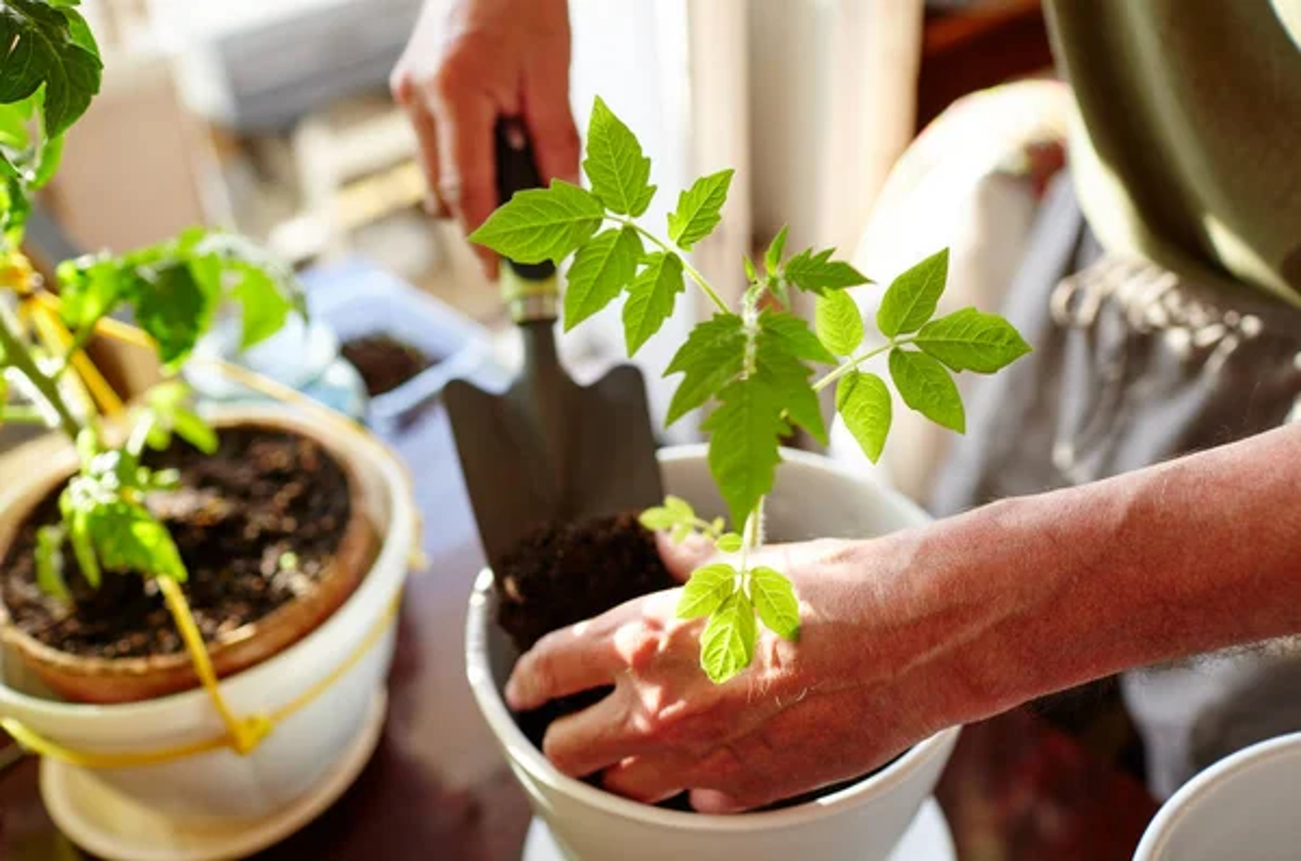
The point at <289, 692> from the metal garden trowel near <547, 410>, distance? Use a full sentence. The straight-line distance between the point at <289, 692> and the metal garden trowel near <547, 410> is 161 mm.
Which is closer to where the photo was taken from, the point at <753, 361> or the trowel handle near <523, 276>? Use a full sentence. Of the two, the point at <753, 361> and the trowel handle near <523, 276>, the one nearest the camera is the point at <753, 361>.
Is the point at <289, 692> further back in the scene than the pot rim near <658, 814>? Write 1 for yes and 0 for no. 1
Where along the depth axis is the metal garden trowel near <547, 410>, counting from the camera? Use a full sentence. The distance between the camera and the metal garden trowel near <547, 410> comes out to 766 mm.
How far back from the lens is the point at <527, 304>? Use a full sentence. The estimated depth of the point at <527, 304> from the camera is 751 mm.
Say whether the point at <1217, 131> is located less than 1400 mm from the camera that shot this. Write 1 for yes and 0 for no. 1
